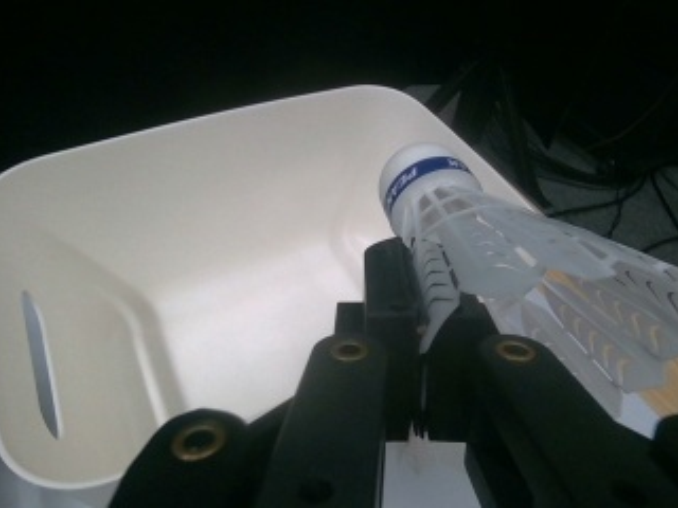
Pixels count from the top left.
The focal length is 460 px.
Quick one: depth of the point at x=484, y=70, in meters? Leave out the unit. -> 1.376
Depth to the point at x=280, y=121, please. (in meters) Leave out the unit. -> 0.308
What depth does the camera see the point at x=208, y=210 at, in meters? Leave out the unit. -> 0.331
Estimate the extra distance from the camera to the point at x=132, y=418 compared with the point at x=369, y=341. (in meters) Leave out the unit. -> 0.224
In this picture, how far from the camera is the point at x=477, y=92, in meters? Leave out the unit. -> 1.421
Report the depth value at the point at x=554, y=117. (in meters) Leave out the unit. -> 1.335
